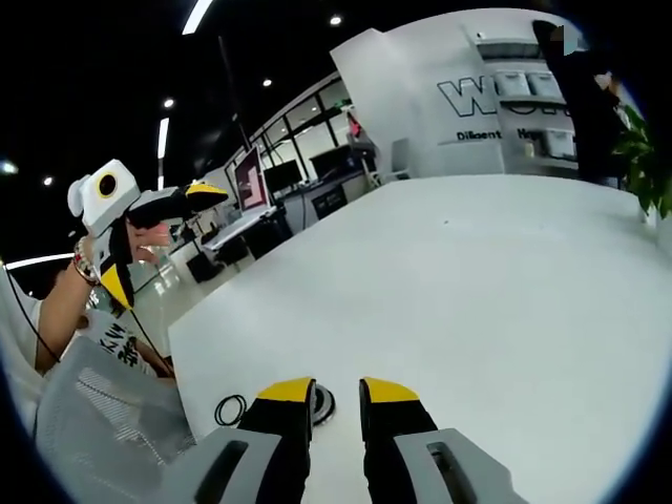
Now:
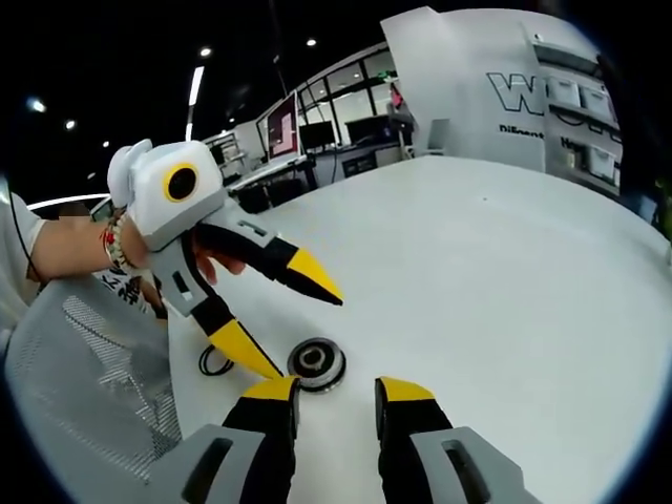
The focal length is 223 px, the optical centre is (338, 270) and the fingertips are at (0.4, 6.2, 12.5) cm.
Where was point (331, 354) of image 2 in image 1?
[321, 395]
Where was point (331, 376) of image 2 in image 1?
[324, 411]
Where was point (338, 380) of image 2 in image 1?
[330, 413]
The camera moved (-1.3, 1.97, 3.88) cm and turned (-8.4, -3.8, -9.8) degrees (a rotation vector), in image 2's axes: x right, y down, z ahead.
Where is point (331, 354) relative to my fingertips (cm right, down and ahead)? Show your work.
Match in image 1: (321, 395)
Lens distortion: too large to triangulate
Depth by eye ≈ 15.1 cm
Right of the camera ≈ -0.5 cm
Down from the camera ≈ 6.0 cm
Offset = (right, down, depth) - fingertips = (-0.5, 6.0, 15.1) - (0.4, 6.2, 12.5) = (-0.9, -0.2, 2.6) cm
If I closed now, would that point be between the fingertips? no
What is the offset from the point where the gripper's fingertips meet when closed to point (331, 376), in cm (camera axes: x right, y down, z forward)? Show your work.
Match in image 1: (324, 411)
Lens distortion: too large to triangulate
Depth by eye ≈ 14.0 cm
Right of the camera ≈ -0.5 cm
Down from the camera ≈ 7.2 cm
Offset = (right, down, depth) - fingertips = (-0.5, 7.2, 14.0) - (0.4, 6.2, 12.5) = (-0.9, 1.0, 1.5) cm
If I closed now, would that point be between the fingertips? maybe
